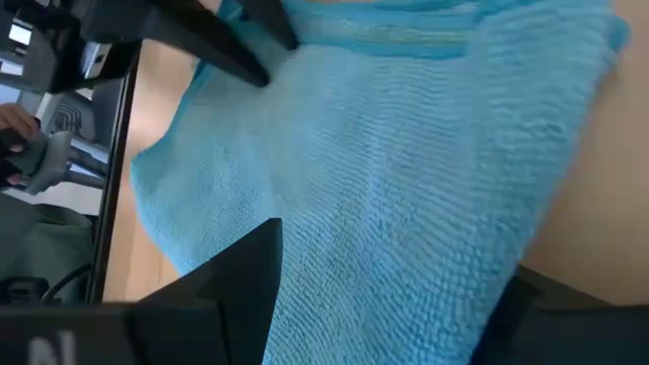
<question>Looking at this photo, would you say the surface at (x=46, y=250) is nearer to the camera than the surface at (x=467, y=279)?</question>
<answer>nope</answer>
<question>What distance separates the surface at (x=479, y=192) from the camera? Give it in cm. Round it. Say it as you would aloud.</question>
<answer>eight centimetres</answer>
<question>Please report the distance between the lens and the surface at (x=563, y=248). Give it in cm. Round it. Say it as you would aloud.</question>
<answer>seven centimetres</answer>
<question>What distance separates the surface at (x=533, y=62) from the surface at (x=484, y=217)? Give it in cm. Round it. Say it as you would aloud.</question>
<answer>four centimetres</answer>
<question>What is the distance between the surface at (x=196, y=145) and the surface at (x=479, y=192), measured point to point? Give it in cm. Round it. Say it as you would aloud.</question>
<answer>fourteen centimetres</answer>
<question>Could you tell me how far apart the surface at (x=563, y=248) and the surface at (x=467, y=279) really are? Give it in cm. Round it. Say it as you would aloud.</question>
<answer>two centimetres</answer>
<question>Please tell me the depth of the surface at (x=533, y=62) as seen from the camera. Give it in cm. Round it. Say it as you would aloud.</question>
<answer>eight centimetres</answer>
